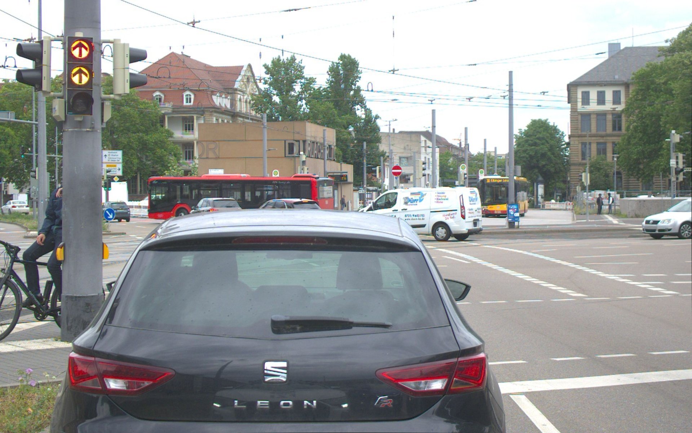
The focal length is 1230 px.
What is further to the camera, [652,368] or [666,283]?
[666,283]

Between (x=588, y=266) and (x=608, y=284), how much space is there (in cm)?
519

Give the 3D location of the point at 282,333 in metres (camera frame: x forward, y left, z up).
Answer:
(4.27, 0.21, -0.42)

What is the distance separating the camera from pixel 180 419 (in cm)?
421

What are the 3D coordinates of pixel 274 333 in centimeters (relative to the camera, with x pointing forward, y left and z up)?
(431, 24, -42)

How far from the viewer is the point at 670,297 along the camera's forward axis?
2039 centimetres

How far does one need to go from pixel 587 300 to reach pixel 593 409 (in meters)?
10.8

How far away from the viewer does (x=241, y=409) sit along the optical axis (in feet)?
13.8

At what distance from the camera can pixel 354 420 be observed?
4.18 m

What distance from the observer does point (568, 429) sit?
8302 mm

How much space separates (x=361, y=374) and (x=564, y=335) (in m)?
10.7

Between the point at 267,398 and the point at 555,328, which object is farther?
the point at 555,328

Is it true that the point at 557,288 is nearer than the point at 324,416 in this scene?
No

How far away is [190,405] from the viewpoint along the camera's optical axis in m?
4.16

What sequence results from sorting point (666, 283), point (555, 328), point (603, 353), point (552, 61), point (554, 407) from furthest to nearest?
point (552, 61) → point (666, 283) → point (555, 328) → point (603, 353) → point (554, 407)

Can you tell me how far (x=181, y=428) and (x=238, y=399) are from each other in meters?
0.23

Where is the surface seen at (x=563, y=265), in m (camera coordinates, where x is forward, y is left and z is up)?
(28.18, -5.02, -1.22)

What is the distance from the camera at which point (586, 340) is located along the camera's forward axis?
45.7 ft

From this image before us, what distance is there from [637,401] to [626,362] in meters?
2.51

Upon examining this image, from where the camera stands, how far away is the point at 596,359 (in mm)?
12073

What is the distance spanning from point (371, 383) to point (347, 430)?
18cm

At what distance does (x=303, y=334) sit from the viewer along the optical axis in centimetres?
432

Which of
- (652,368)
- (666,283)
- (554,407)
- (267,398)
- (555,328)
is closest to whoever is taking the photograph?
(267,398)
